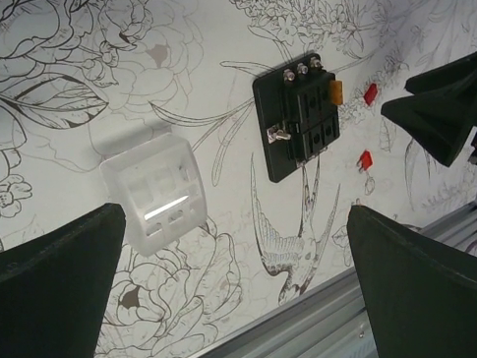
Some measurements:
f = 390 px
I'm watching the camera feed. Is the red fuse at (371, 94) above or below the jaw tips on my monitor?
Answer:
Above.
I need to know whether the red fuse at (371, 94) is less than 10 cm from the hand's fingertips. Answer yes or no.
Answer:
No.
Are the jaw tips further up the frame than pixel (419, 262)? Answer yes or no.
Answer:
Yes.
